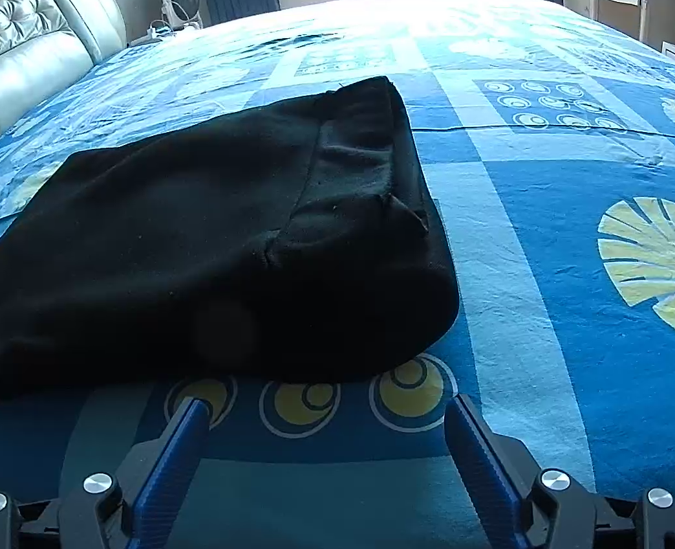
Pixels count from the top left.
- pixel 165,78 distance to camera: 67.8 cm
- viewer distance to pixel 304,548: 10.6 cm
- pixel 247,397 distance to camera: 15.2 cm
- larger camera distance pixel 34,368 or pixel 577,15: pixel 577,15
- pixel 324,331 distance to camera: 13.6 cm
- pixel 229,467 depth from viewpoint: 13.0 cm
